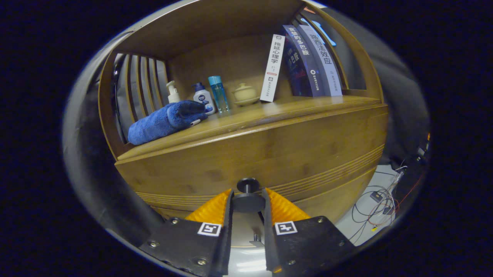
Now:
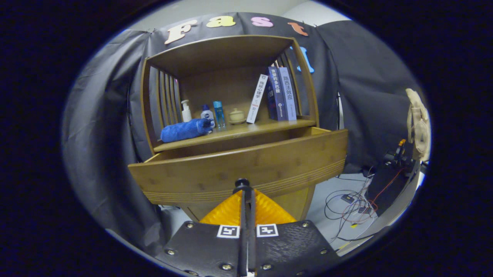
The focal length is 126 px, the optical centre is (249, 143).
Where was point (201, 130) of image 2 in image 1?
[175, 121]
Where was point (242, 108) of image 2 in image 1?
[252, 82]
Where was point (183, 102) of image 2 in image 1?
[168, 85]
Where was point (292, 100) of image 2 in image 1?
[332, 65]
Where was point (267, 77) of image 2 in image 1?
[284, 37]
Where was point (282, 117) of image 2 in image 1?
[319, 90]
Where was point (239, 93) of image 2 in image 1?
[248, 64]
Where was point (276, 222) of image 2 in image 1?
on the gripper
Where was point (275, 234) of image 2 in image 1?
on the gripper
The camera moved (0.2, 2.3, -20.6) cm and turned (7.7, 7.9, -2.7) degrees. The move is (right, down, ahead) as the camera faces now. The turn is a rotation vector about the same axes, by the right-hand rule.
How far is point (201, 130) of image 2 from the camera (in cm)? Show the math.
Same point in image 1: (175, 121)
Lens distortion: too large to triangulate
Depth ≈ 38.0 cm
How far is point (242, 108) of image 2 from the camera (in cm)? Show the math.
Same point in image 1: (252, 82)
Lens distortion: too large to triangulate
Depth ≈ 66.7 cm
